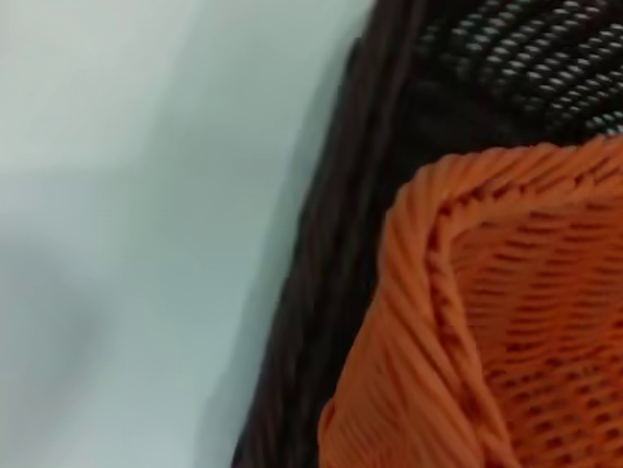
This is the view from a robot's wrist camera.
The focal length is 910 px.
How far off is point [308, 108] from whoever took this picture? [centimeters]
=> It's about 39.2cm away.
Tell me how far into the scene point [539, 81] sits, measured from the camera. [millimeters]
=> 428mm, roughly.
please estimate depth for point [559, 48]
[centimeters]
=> That's 41.4cm.
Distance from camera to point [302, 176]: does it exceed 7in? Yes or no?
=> yes
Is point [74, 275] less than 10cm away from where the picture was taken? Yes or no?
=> no
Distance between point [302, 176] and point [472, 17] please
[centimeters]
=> roughly 10.3cm
